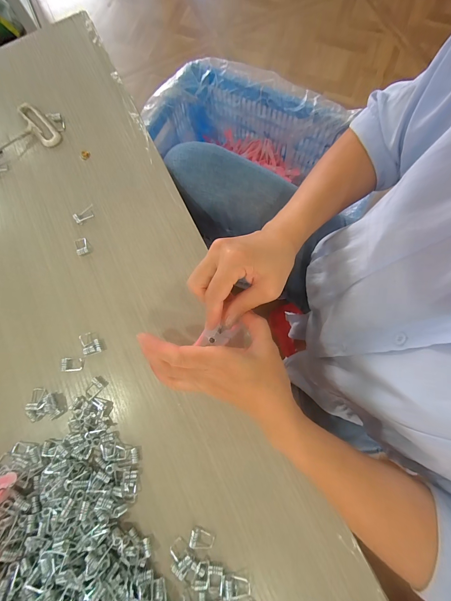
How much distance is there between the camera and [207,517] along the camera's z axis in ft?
0.860

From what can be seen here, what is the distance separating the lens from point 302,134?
82.0 cm

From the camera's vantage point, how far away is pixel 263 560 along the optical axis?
0.252 meters

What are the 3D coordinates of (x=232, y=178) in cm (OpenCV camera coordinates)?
(1.0, -16.2, 34.9)

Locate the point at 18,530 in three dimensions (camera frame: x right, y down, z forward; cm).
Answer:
(-19.7, 21.9, 24.7)

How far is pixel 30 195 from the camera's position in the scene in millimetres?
347

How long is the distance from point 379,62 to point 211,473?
1.910m

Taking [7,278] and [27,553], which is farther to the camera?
[7,278]

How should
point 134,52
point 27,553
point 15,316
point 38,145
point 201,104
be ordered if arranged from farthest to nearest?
point 134,52
point 201,104
point 38,145
point 15,316
point 27,553

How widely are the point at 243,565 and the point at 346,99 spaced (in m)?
1.660

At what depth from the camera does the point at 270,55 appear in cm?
127.0

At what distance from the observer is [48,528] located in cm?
24.5

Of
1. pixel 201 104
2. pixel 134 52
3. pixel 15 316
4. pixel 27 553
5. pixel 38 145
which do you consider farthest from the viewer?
pixel 134 52

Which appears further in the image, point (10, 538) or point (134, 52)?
point (134, 52)

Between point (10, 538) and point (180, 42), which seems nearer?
point (10, 538)

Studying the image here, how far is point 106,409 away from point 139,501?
0.322 feet

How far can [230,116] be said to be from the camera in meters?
0.885

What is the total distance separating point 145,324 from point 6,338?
0.171 metres

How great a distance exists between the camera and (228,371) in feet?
0.759

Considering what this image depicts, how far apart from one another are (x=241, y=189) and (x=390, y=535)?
383 mm

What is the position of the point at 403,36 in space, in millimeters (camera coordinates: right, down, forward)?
(880, -1311, 1318)

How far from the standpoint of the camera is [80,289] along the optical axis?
1.052 ft

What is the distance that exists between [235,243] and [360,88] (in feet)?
5.469
